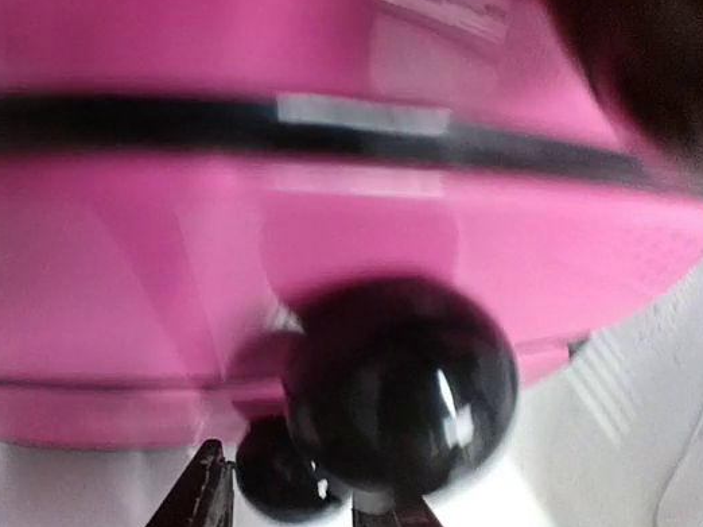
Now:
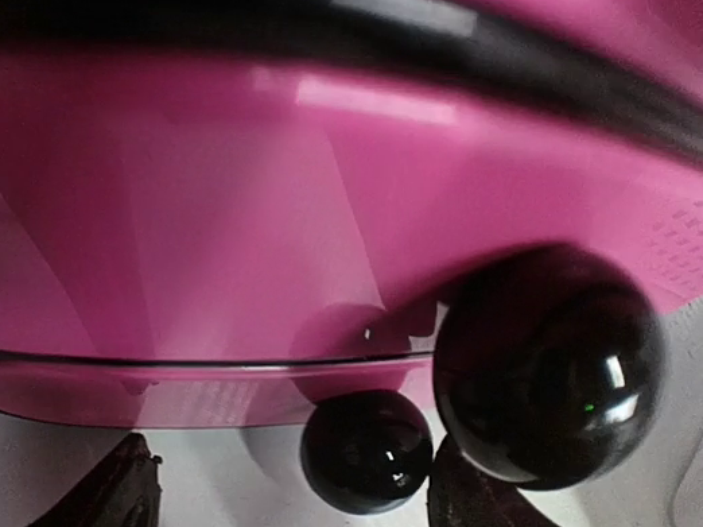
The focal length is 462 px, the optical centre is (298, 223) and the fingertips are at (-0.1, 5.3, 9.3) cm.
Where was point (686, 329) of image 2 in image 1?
[670, 332]
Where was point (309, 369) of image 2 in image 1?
[234, 388]
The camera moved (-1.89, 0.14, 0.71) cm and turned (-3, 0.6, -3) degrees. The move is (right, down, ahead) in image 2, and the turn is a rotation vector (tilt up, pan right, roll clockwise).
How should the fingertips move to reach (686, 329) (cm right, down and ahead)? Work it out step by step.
Same point in image 1: (670, 332)
Lens distortion: too large to triangulate
Depth ≈ 20.4 cm
Right of the camera ≈ 23.3 cm
Down from the camera ≈ 6.4 cm
From the fingertips = (right, down, depth) − fingertips = (23.3, 6.4, 20.4) − (-0.1, 5.3, 9.3) = (23.4, 1.1, 11.1) cm
Would closing now pinch that exact spot? no
